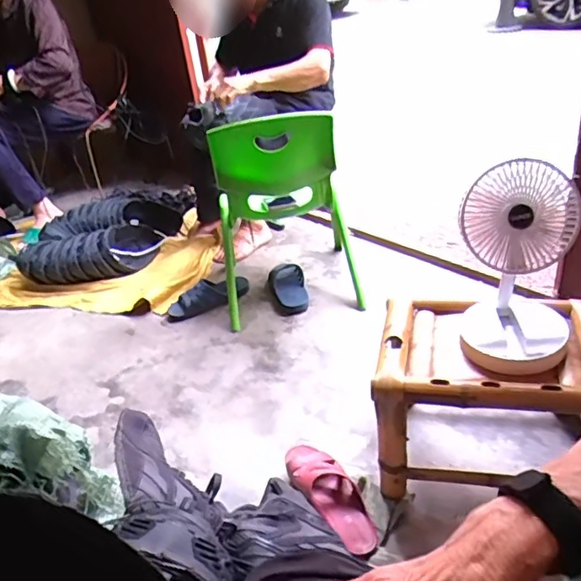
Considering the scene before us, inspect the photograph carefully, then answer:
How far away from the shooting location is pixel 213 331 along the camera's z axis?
1.482 metres

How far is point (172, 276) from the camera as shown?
1770 millimetres

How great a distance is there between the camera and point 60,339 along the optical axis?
156.7 cm

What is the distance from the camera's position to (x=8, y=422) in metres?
0.840

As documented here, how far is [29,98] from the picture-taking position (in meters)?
2.004

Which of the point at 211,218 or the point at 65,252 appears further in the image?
the point at 211,218

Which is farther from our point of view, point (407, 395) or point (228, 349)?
point (228, 349)

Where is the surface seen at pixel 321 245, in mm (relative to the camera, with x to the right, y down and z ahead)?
(102, -150, 1833)

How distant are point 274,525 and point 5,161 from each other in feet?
6.386

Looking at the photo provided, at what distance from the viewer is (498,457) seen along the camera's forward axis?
3.355 feet

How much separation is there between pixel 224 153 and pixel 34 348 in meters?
0.769

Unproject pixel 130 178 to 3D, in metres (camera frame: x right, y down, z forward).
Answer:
(-0.737, -0.515, 2.545)

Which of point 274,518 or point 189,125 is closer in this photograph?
point 274,518

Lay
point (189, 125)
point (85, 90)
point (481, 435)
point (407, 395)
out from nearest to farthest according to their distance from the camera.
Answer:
point (407, 395)
point (481, 435)
point (189, 125)
point (85, 90)

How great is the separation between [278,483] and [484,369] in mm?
385

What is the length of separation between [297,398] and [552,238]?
2.113 feet

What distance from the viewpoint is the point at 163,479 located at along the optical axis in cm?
61.2

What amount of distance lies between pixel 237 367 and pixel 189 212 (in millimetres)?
958

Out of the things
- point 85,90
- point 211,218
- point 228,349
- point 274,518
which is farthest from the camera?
point 85,90

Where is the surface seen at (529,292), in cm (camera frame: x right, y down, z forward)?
(60.4, 0.5, 139.3)

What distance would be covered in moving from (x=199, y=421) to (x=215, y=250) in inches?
30.63

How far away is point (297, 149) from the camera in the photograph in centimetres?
129.2

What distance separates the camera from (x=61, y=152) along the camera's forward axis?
2.250m
